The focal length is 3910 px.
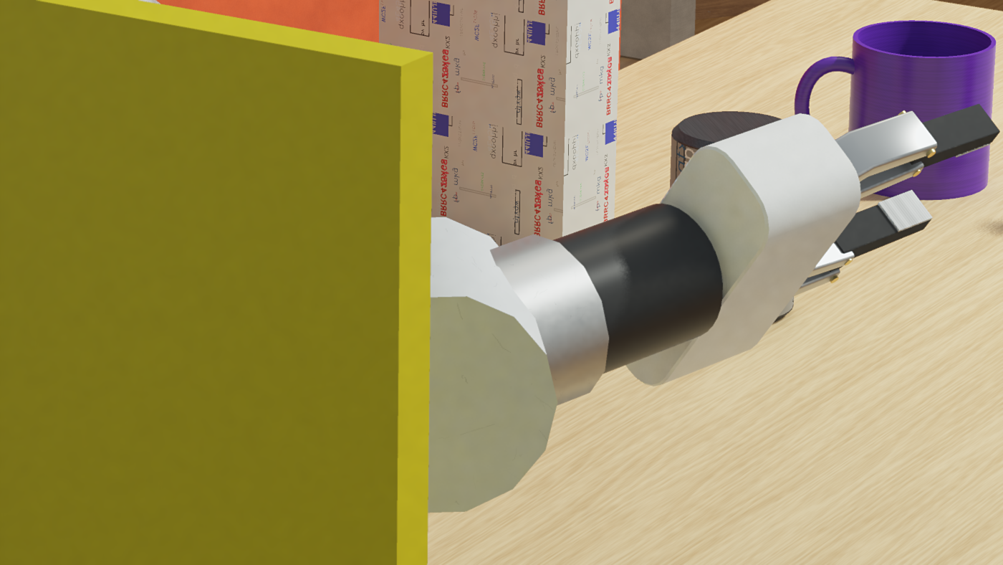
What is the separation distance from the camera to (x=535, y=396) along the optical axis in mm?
1642

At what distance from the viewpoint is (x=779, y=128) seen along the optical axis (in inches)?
69.19

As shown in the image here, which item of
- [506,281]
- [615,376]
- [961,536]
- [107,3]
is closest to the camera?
[107,3]

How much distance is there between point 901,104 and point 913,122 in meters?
0.65

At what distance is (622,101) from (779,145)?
3.066ft

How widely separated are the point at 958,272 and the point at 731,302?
60.0cm

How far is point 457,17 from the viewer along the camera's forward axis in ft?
7.68

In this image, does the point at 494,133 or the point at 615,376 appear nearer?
the point at 615,376

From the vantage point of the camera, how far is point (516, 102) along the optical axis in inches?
91.76

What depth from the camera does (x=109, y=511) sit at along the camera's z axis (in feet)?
4.59

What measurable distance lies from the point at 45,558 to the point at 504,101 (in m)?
0.95

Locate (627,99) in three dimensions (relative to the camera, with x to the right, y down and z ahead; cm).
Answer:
(8.6, -12.6, 268.4)

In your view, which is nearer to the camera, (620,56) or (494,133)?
(494,133)

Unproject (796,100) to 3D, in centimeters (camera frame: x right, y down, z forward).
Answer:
(18.8, -11.6, 249.4)

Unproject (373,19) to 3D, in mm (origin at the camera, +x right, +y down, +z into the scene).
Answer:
(-91, -188, 2787)

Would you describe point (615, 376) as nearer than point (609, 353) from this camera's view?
No

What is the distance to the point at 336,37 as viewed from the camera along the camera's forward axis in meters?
1.31

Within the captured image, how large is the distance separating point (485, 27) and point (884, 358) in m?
0.33

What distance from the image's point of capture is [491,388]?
64.52 inches

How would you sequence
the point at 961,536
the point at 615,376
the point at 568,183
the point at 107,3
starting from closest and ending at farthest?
1. the point at 107,3
2. the point at 961,536
3. the point at 615,376
4. the point at 568,183

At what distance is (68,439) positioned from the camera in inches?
55.16

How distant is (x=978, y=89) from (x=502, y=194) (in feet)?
1.08

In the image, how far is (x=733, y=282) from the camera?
1.75 metres
